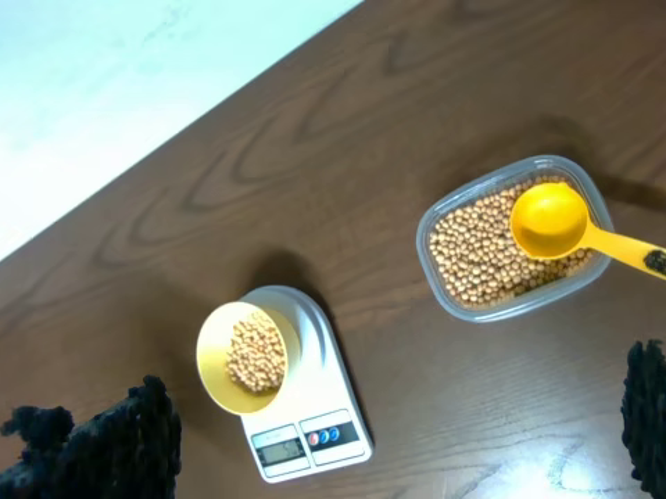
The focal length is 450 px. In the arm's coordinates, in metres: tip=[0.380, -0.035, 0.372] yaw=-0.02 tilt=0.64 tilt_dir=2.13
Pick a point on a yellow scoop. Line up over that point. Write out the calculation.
Yellow scoop: at (550, 222)
Spot straight below the gripper: (531, 318)
Offset right in the image: about 0.022 m
Offset up in the image: about 0.086 m
Image right, in the arm's axes = (cos(yaw), sin(yaw)) = (cos(-0.02), sin(-0.02)) = (1.000, -0.020)
Image up, in the arm's axes = (-sin(yaw), cos(yaw)) = (0.020, 1.000)
Move = offset right * image right + offset up * image up = 0.022 * (1.000, -0.020) + 0.086 * (0.020, 1.000) = (0.024, 0.086) m
New position = tip + move = (0.380, -0.035) + (0.024, 0.086) = (0.404, 0.051) m
Distance to move = sqrt(0.024^2 + 0.086^2) = 0.089 m
Lined up before the move (within 0.02 m)? 0.089 >= 0.02, so no
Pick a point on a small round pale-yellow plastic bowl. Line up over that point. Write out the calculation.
Small round pale-yellow plastic bowl: at (239, 401)
Spot straight below the gripper: (531, 318)
Offset right in the image: about -0.299 m
Offset up in the image: about -0.095 m
Image right, in the arm's axes = (cos(yaw), sin(yaw)) = (cos(-0.02), sin(-0.02)) = (1.000, -0.020)
Image up, in the arm's axes = (-sin(yaw), cos(yaw)) = (0.020, 1.000)
Move = offset right * image right + offset up * image up = -0.299 * (1.000, -0.020) + (-0.095) * (0.020, 1.000) = (-0.301, -0.089) m
New position = tip + move = (0.380, -0.035) + (-0.301, -0.089) = (0.079, -0.124) m
Distance to move = sqrt((-0.301)^2 + (-0.089)^2) = 0.314 m
Lined up before the move (within 0.02 m)? 0.314 >= 0.02, so no
